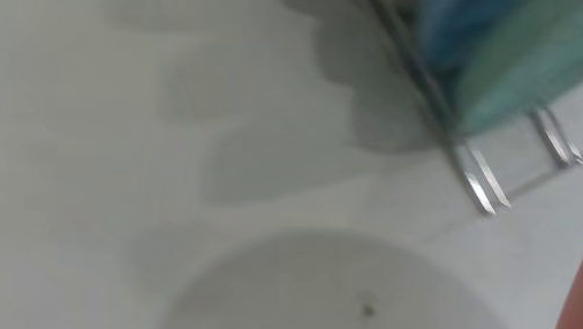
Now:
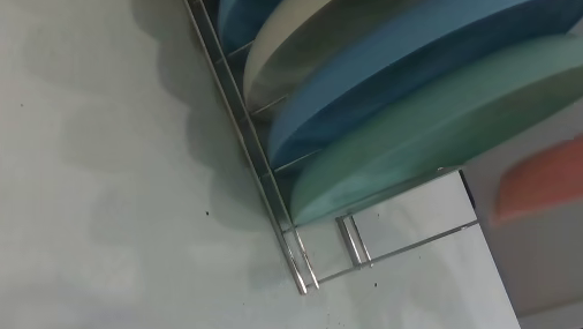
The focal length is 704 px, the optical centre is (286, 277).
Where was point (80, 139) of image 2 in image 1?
[184, 86]
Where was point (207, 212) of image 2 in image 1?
[352, 141]
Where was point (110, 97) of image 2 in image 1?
[215, 29]
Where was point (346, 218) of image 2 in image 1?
[539, 111]
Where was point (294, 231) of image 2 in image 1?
[466, 140]
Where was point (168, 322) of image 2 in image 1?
[314, 281]
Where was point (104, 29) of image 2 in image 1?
out of view
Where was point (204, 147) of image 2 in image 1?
[340, 62]
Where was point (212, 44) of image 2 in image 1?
out of view
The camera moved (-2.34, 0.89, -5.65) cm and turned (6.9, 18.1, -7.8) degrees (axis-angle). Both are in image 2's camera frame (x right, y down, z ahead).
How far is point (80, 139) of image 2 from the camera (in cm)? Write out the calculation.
In image 1: (184, 86)
Lens distortion: small
Without the rotation = (184, 86) rotated by (-6.9, -18.1, 7.8) degrees = (-31, 133)
Disparity in x = -31 - 80 = -111 px
Pixels from centre = -31 - 286 = -317 px
Depth = (focal length * move right - pixels from centre * move ahead) / disparity = (704 * (-2.34) - (-317) * (-5.65)) / (-111) = (-1647.36 - 1791.05) / (-111) = -3438.41 / (-111) = 31.0 cm
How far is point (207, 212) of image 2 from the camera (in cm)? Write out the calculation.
In image 1: (352, 141)
Lens distortion: small
Without the rotation = (352, 141) rotated by (-6.9, -18.1, 7.8) degrees = (140, 221)
Disparity in x = 140 - 207 = -67 px
Pixels from centre = 140 - 286 = -146 px
Depth = (focal length * move right - pixels from centre * move ahead) / disparity = (704 * (-2.34) - (-146) * (-5.65)) / (-67) = (-1647.36 - 824.9) / (-67) = -2472.26 / (-67) = 36.9 cm
